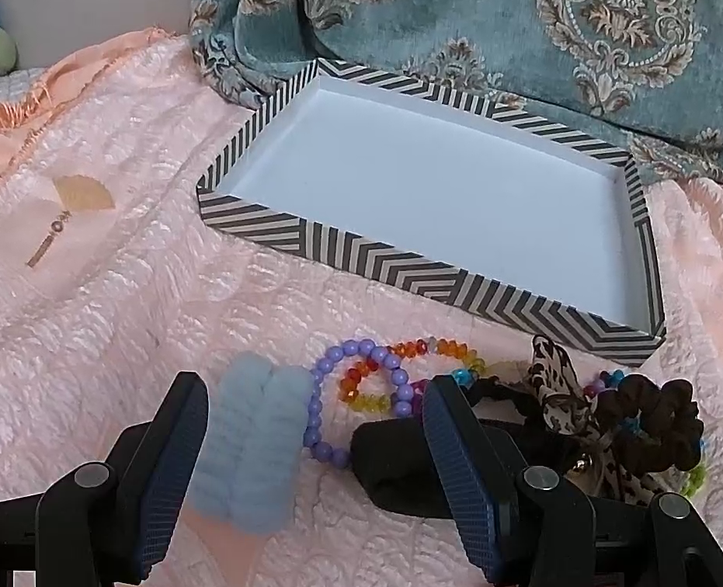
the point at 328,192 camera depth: 14 inches
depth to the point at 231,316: 11 inches
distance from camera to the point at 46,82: 17 inches
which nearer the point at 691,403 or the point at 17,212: The point at 691,403
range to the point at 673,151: 18 inches
